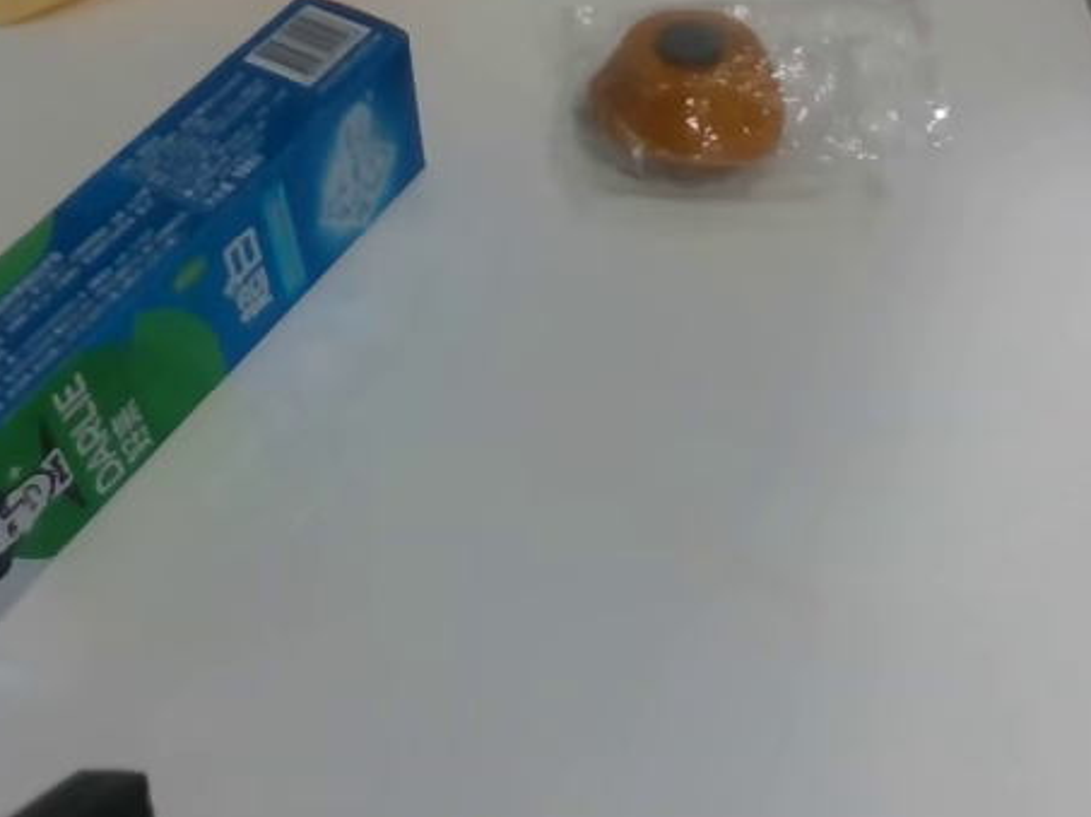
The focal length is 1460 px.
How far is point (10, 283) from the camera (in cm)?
41.0
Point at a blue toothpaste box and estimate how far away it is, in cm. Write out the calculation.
Pixel: (78, 350)
Opposite edges: (35, 227), (208, 391)
Size in the image = √((208 - 35)² + (391 - 227)²) = 238 px
True size ≈ 6.8 cm
Distance = focal length × true size / size in the image = 1460 × 6.8 / 238 = 41.7 cm
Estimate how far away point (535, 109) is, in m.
0.56
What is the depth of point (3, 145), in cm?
52.6
